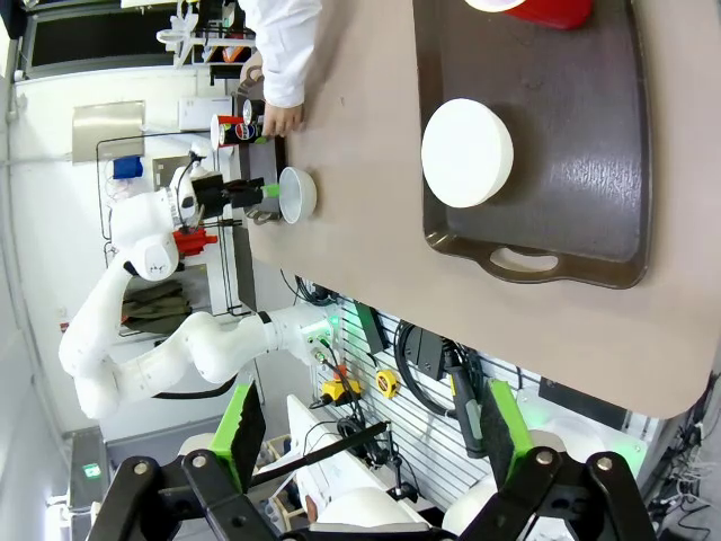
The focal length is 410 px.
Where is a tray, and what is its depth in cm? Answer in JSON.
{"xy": [567, 90], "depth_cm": 32.9}
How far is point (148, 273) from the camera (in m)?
0.70
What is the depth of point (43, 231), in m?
3.23
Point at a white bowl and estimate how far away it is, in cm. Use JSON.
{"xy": [299, 196], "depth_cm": 78.7}
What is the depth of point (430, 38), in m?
0.45
